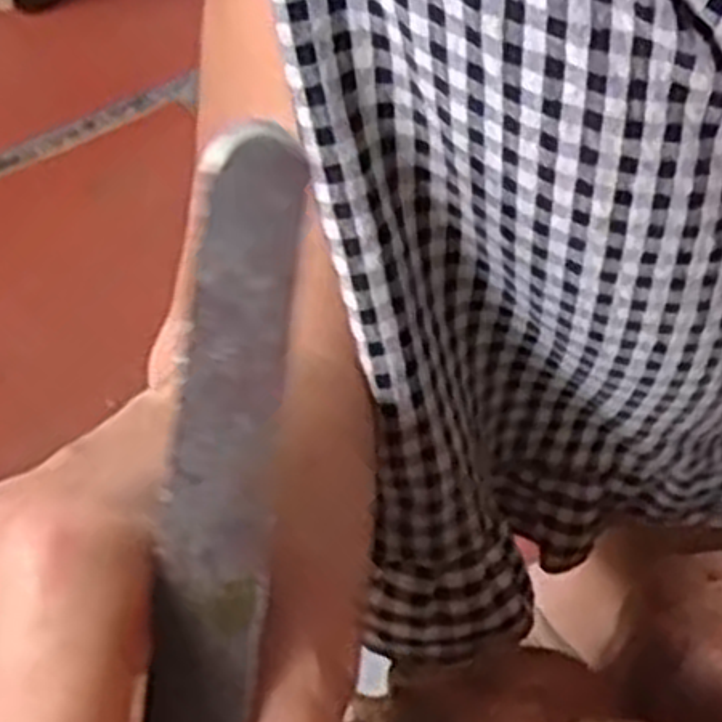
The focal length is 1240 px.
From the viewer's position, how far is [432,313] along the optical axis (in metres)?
0.28

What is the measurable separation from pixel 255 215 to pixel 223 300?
0.049 feet

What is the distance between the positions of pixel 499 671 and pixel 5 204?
472 mm

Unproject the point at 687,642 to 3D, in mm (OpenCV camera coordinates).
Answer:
(86, 74, 325)

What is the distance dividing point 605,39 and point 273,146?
57 mm

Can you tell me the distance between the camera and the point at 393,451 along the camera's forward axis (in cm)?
28.0

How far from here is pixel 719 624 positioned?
319mm

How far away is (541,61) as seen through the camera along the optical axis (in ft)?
0.67

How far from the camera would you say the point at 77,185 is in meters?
0.70

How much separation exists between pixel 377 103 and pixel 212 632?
0.10 m

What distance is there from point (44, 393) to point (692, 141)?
1.490 ft

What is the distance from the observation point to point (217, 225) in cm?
20.4

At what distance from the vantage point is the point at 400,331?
26.3 centimetres

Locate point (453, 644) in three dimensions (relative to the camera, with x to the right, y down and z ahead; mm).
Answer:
(24, 71, 315)

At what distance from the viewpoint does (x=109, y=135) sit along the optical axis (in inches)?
28.88

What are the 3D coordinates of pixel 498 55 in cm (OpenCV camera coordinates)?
(2.3, -5.1, 20.7)

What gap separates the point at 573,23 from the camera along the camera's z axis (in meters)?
0.20
